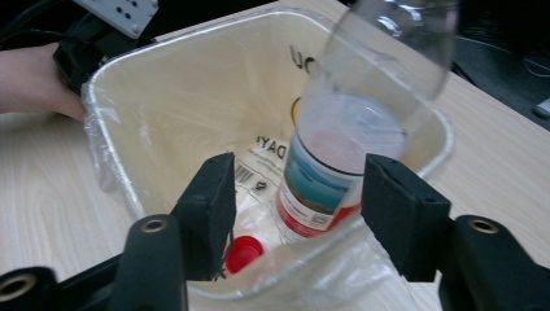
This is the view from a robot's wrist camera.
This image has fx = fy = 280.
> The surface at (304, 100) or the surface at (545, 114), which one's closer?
Looks like the surface at (304, 100).
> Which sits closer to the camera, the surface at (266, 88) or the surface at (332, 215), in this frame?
The surface at (332, 215) is nearer the lens.
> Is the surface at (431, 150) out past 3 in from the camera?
yes
